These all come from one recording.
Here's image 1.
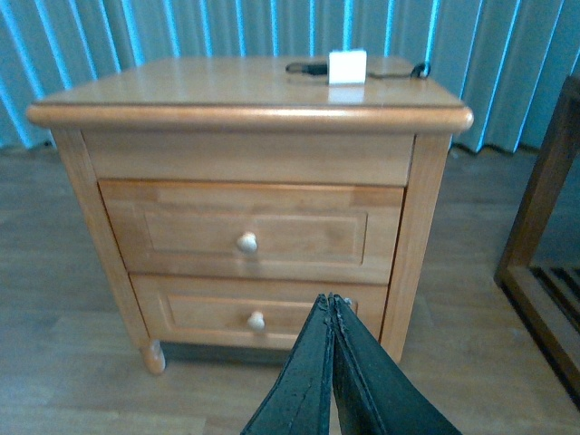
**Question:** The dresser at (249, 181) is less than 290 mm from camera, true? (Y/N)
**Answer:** N

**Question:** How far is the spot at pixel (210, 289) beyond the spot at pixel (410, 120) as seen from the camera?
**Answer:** around 163 mm

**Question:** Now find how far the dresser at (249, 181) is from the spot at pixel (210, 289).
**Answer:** around 188 mm

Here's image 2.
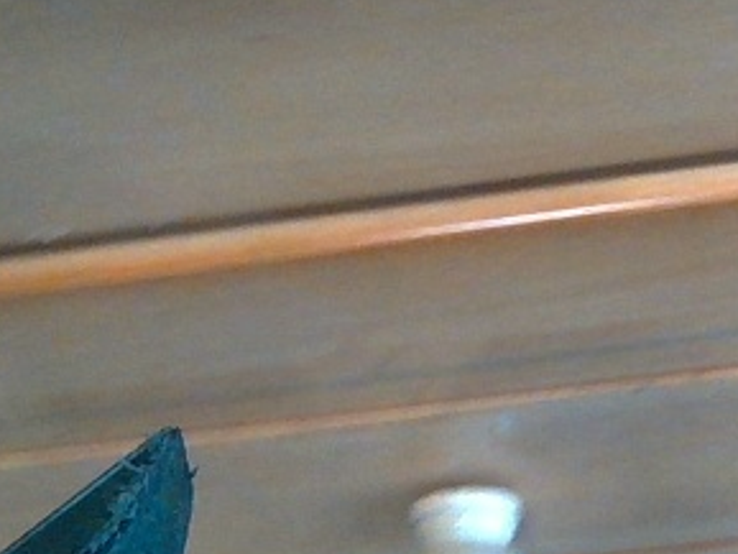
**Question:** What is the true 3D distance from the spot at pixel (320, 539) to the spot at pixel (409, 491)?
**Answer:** around 24 mm

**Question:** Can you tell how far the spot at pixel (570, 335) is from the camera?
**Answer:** around 130 mm

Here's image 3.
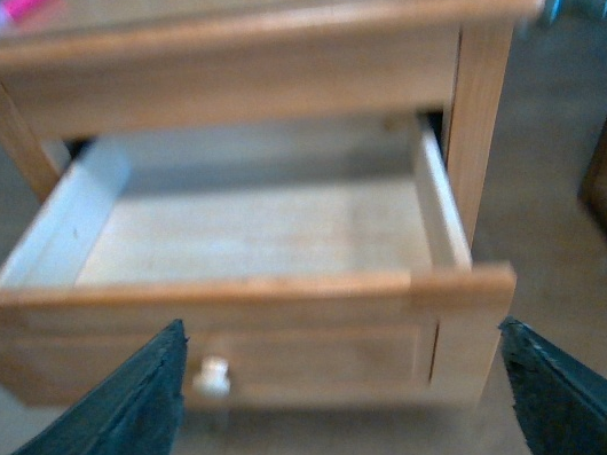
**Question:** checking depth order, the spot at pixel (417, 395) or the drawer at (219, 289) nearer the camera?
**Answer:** the drawer at (219, 289)

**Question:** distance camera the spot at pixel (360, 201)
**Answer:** around 457 mm

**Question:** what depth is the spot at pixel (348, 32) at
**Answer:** around 327 mm

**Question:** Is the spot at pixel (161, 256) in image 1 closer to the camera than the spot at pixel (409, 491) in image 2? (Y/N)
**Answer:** N

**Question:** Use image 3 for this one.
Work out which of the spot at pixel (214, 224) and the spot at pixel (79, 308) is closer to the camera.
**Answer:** the spot at pixel (79, 308)

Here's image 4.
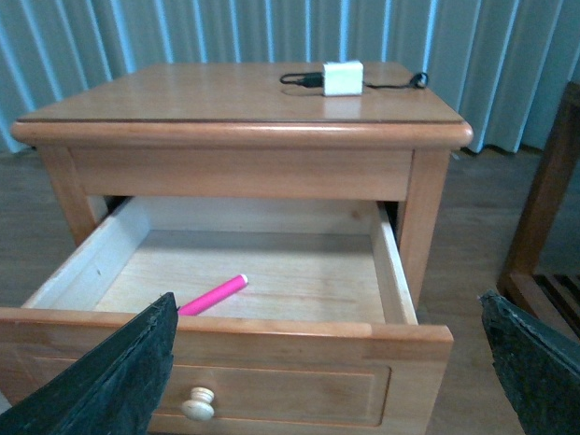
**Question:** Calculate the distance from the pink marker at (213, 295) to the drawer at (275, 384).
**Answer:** around 166 mm

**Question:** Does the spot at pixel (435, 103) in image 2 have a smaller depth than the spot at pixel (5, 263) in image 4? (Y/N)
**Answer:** Y

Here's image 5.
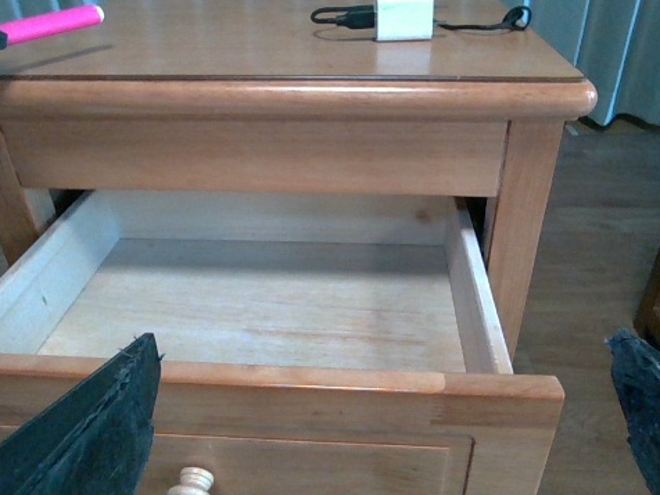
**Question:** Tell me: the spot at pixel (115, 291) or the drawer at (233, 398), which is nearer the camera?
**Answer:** the drawer at (233, 398)

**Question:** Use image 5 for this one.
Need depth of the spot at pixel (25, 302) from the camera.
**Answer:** around 405 mm

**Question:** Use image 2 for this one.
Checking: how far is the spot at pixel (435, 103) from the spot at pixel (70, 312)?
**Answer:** around 55 mm

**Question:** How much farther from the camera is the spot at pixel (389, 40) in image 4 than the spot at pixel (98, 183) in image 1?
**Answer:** 989 mm

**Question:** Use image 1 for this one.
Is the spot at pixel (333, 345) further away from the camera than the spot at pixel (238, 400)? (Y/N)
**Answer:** N

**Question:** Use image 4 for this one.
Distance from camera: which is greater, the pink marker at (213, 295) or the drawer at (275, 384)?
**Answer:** the pink marker

